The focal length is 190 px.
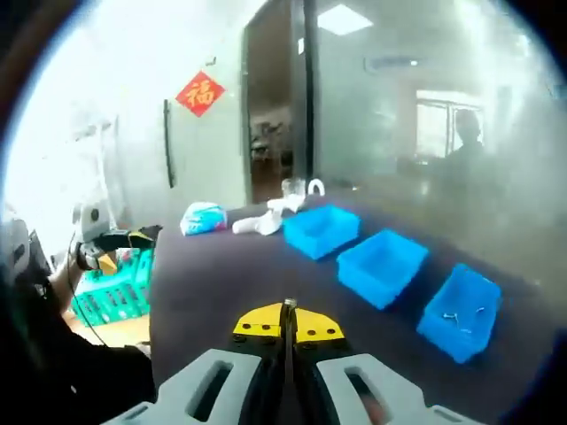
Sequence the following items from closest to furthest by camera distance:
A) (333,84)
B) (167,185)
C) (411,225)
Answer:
(411,225) < (333,84) < (167,185)

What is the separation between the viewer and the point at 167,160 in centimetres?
128.1

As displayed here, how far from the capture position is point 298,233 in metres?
0.410

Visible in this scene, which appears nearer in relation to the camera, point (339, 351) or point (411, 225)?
point (339, 351)

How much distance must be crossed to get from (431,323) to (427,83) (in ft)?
1.883

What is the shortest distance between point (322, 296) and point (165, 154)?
1.675 meters

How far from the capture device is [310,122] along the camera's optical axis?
30.07 inches

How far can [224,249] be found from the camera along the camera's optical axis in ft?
1.402

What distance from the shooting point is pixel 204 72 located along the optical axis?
111.5 centimetres

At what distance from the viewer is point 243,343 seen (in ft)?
0.205

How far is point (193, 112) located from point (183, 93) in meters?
0.214

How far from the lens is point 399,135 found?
0.475 metres

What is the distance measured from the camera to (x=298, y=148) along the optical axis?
2.804 feet

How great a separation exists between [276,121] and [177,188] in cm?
104.1

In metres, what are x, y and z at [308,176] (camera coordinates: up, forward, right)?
(0.200, 0.871, 0.069)

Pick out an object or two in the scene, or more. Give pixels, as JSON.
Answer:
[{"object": "screw", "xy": [290, 303]}]

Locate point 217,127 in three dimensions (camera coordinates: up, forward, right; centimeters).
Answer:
(79.4, 140.4, -66.8)

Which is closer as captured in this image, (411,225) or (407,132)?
(407,132)
